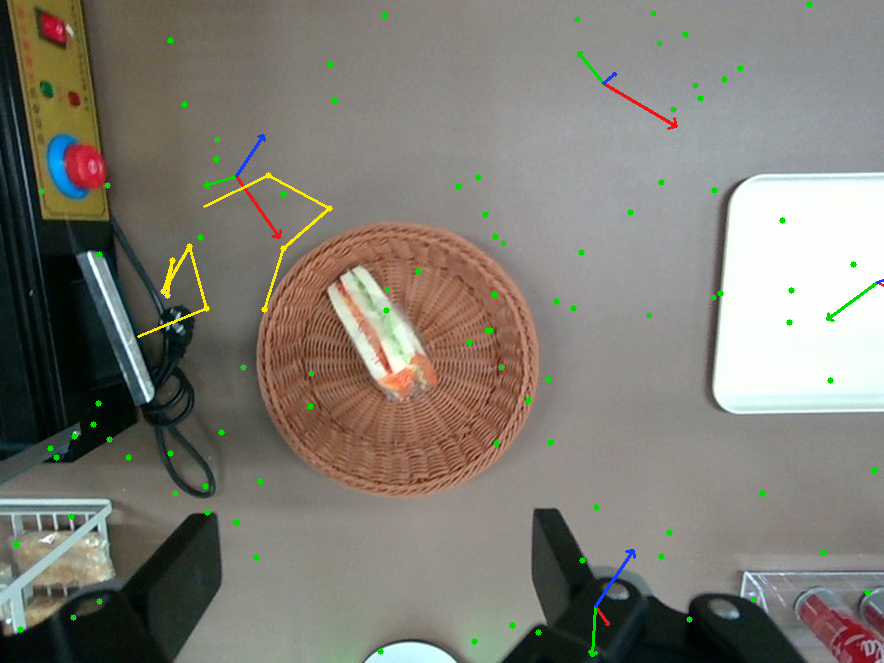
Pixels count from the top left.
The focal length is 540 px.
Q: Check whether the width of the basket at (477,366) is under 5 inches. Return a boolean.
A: false
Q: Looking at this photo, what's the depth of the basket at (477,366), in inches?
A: about 23.7 inches
